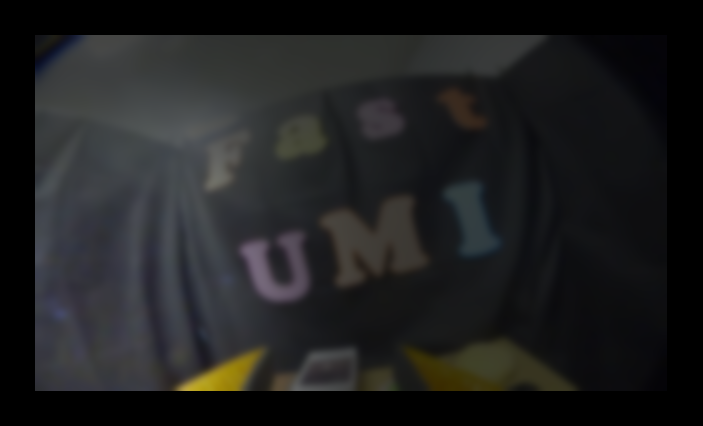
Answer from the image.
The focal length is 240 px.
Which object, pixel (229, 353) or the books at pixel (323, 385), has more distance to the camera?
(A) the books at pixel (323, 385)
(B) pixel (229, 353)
B
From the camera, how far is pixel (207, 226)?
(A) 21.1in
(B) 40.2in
B
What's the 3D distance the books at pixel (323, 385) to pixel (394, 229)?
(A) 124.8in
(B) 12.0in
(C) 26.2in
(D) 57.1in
C
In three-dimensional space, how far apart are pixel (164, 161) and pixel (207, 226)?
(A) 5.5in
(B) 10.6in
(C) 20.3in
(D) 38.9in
C
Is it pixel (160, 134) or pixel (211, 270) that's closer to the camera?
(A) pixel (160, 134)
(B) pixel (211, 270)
B
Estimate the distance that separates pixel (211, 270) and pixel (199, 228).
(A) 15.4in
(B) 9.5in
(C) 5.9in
B
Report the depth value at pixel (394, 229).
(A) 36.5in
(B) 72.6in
A
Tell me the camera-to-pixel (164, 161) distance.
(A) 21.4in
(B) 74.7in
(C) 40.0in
C
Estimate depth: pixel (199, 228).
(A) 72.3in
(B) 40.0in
B
